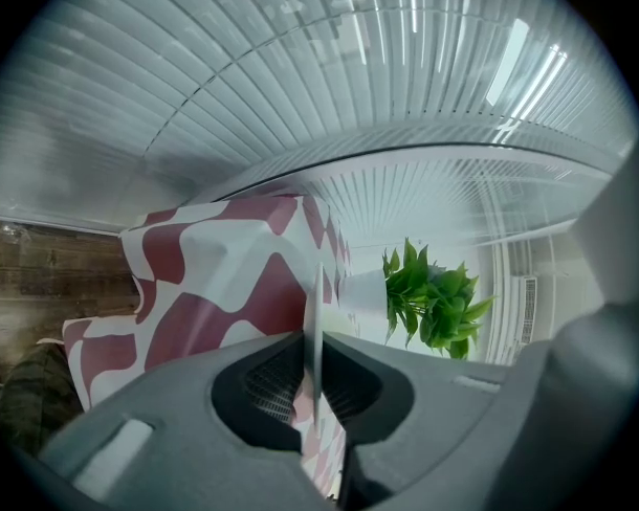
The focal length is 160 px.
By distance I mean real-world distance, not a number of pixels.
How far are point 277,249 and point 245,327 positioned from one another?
0.207 feet

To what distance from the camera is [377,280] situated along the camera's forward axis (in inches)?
11.90

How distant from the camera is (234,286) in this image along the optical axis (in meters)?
0.082

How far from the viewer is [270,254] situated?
11.5 centimetres

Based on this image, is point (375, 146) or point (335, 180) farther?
point (335, 180)

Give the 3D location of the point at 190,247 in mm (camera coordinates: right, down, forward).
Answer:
(-95, -6, 96)

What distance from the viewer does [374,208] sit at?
1.665 feet

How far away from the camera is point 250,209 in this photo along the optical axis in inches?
5.26

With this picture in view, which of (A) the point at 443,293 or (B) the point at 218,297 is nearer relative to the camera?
(B) the point at 218,297

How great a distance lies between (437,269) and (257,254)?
31.0cm

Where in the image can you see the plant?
(430, 298)

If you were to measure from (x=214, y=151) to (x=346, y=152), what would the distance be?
0.675 feet

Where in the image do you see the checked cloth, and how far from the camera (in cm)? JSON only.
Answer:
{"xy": [222, 283], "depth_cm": 7.8}

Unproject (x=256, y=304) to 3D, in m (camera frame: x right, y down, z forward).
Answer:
(-0.040, 0.031, 0.093)

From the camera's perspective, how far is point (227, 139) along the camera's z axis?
0.593 ft

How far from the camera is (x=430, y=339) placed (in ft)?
0.644

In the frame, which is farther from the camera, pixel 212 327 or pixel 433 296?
pixel 433 296

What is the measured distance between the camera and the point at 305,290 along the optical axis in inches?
6.33

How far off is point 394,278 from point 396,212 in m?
0.353
